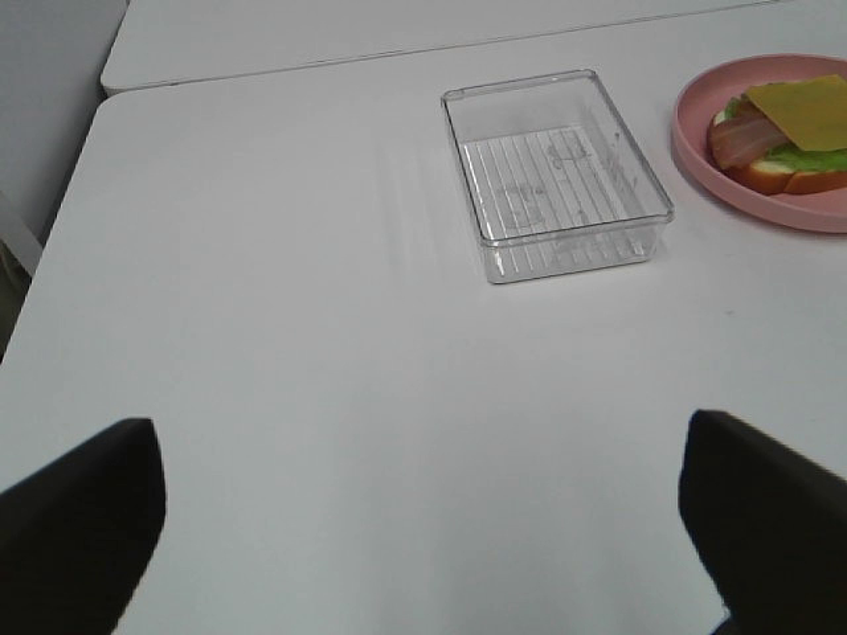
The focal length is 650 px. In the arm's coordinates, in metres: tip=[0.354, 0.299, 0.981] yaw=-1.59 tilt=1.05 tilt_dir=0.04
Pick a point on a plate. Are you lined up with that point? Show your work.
Plate: pixel (815, 212)
Where the gripper would land if lowered vertically: below the image
Error right in the image ≈ 0.261 m
Error up in the image ≈ 0.282 m
Image right, in the arm's axes = (cos(yaw), sin(yaw)) = (cos(-1.59), sin(-1.59)) = (-0.019, -1.000)
Image up, in the arm's axes = (-sin(yaw), cos(yaw)) = (1.000, -0.019)
Move = error right · image right + error up · image up = 0.261 · (-0.019, -1.000) + 0.282 · (1.000, -0.019) = (0.277, -0.266) m
Target = tip + move = (0.354, 0.299) + (0.277, -0.266) = (0.631, 0.033) m
Distance to move = √(0.277² + (-0.266)²) = 0.384 m
Lined up (within 0.02 m)? 0.384 ≥ 0.02, so no
